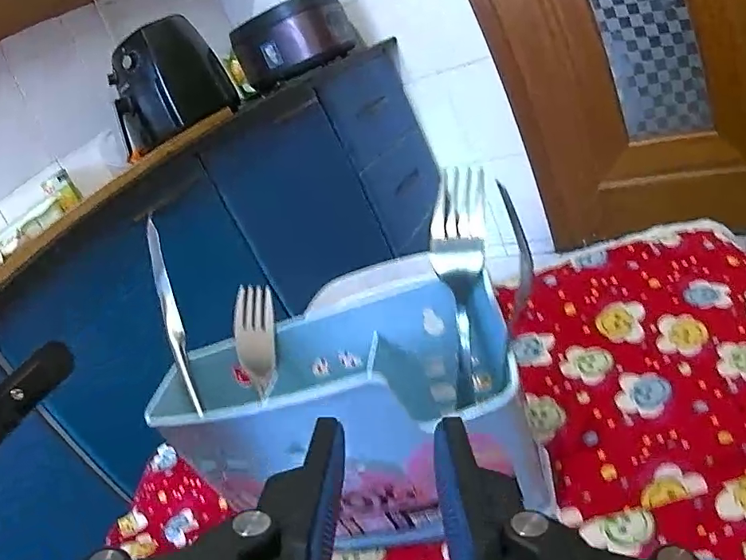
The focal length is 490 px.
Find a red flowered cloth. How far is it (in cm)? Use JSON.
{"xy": [687, 392], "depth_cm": 26.5}
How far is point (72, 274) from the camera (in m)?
0.58
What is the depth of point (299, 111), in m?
0.98
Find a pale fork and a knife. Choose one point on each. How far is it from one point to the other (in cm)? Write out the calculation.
Pale fork: at (253, 333), depth ≈ 26.6 cm
Knife: at (168, 305), depth ≈ 28.8 cm
Gap across the image ≈ 6.5 cm
Depth gap = 28.8 − 26.6 = 2.2 cm
Distance = √(gap across the image² + depth gap²) = √(6.5² + 2.2²) = 6.9 cm
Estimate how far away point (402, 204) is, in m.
1.30
